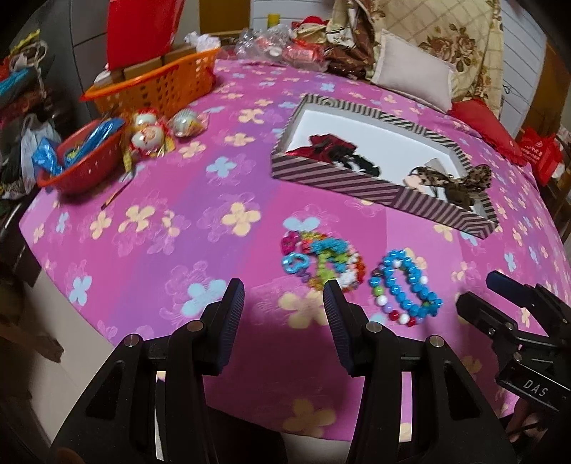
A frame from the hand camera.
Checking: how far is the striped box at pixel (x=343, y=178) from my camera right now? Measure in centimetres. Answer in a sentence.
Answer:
From where the picture was taken, the striped box at pixel (x=343, y=178) is about 22.7 cm away.
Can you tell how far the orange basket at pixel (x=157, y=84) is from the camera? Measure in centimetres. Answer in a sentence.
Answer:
The camera is separated from the orange basket at pixel (x=157, y=84) by 26.7 cm.
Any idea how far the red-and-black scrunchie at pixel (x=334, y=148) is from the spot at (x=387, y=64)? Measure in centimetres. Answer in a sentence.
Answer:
The distance of the red-and-black scrunchie at pixel (x=334, y=148) from the spot at (x=387, y=64) is about 87.2 cm.
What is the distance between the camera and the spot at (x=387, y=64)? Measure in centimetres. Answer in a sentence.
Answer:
From the viewpoint of this photo, the spot at (x=387, y=64) is 68.3 cm away.
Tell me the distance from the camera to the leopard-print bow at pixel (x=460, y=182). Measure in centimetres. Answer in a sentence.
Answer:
The leopard-print bow at pixel (x=460, y=182) lies at roughly 25.4 cm from the camera.
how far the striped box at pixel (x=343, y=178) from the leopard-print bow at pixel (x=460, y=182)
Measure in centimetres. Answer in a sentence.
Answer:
distance from the striped box at pixel (x=343, y=178) to the leopard-print bow at pixel (x=460, y=182) is roughly 21.8 cm
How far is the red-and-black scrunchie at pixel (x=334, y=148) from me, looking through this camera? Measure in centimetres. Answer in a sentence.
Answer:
The scene depth at the red-and-black scrunchie at pixel (x=334, y=148) is 26.4 cm.
